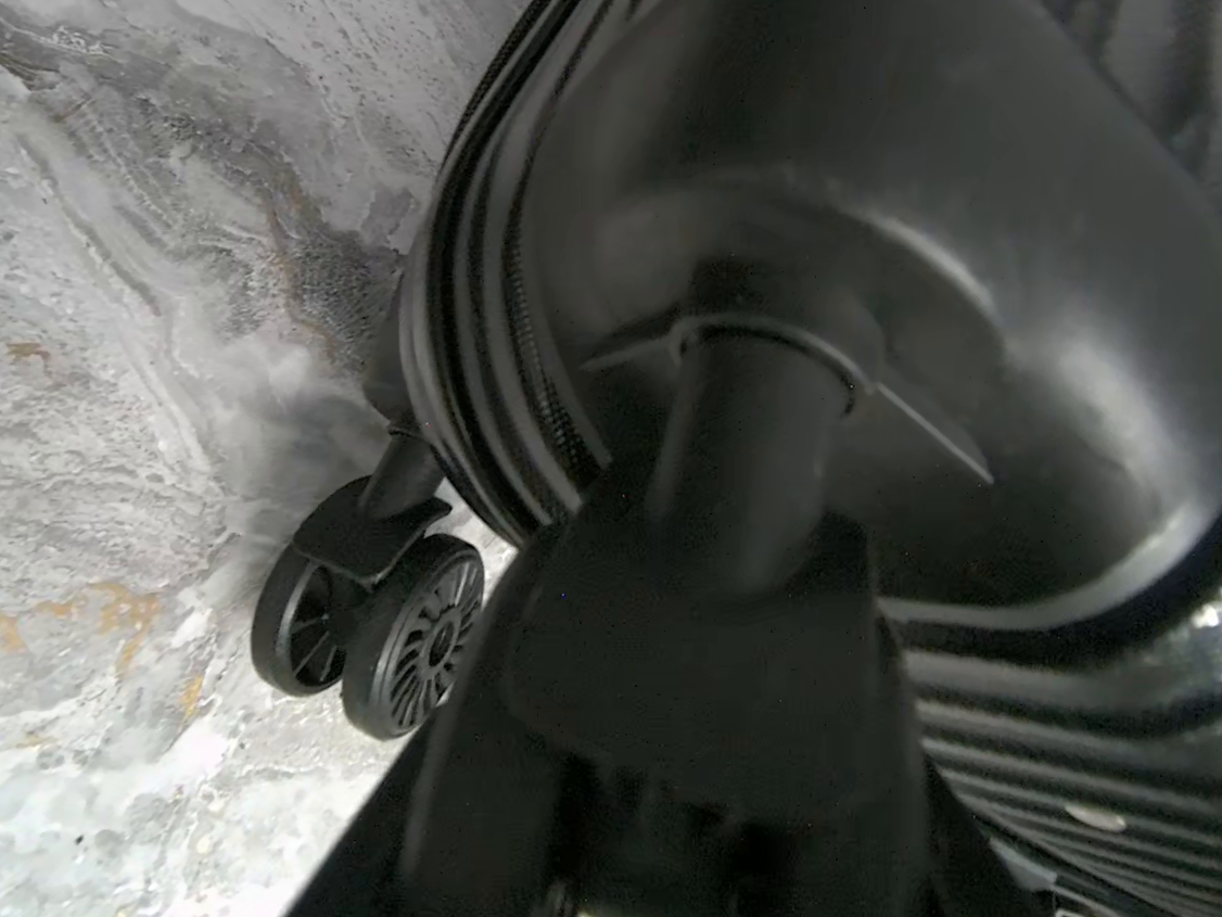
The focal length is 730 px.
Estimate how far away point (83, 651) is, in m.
0.200
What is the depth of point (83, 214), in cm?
21.5
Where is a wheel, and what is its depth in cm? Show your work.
Position in the image: (309, 600)
Edges: (255, 611), (347, 636)
Span in pixels = √((347 - 255)² + (636 - 611)²) = 95 px
Physical span ≈ 2.6 cm
Distance = focal length · physical span / span in pixels = 730 · 2.6 / 95 = 20.0 cm
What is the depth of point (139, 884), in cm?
19.8
